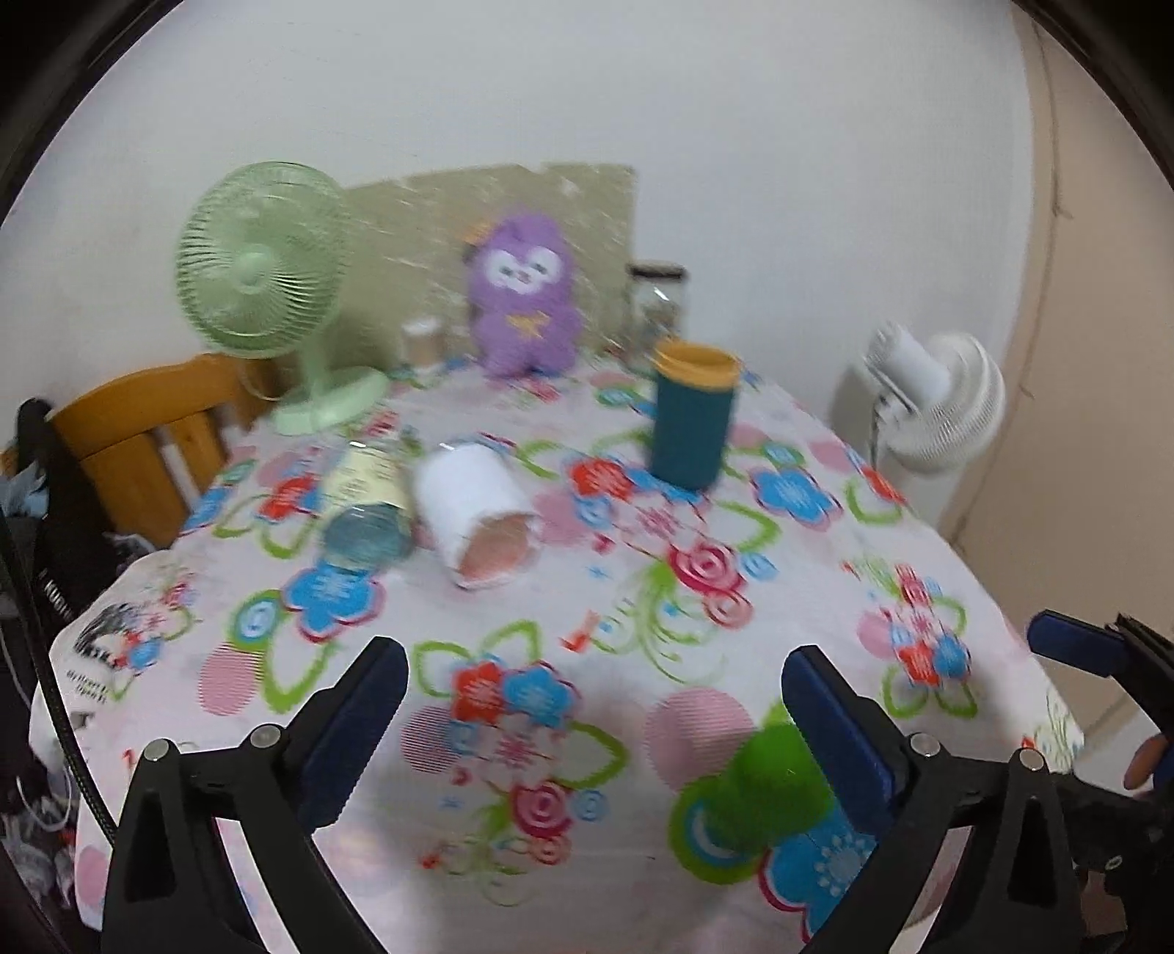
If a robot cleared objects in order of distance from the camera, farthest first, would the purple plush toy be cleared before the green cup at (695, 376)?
yes

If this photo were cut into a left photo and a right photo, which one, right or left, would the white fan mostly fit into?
right

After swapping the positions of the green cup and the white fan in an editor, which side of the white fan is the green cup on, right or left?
right

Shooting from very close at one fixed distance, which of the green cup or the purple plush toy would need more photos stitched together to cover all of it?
the purple plush toy

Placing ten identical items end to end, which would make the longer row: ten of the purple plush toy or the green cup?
the purple plush toy

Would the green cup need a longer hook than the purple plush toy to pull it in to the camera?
no

